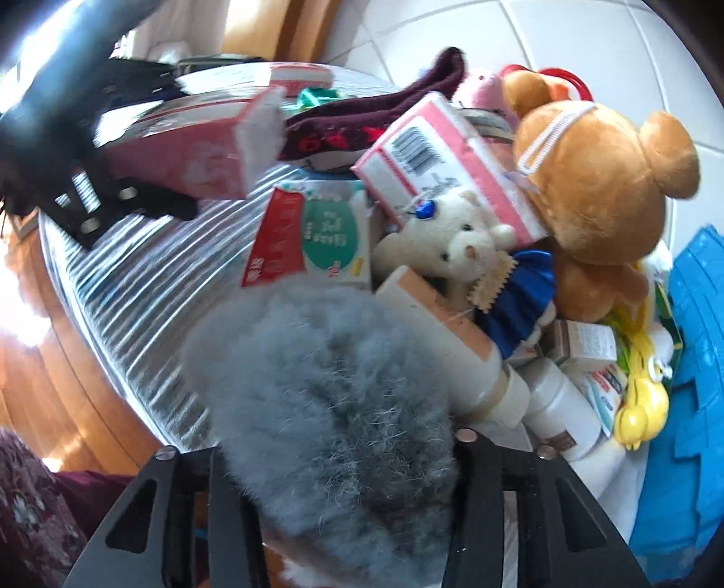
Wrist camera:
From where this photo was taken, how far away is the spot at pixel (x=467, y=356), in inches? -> 5.1 in
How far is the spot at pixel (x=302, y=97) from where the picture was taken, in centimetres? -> 32.0 cm
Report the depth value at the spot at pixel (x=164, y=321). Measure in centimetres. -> 15.4 cm
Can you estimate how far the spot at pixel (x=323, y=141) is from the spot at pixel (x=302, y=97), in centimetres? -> 20.3 cm
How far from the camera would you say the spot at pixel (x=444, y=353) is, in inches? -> 5.1 in
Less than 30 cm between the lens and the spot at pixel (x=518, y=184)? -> yep
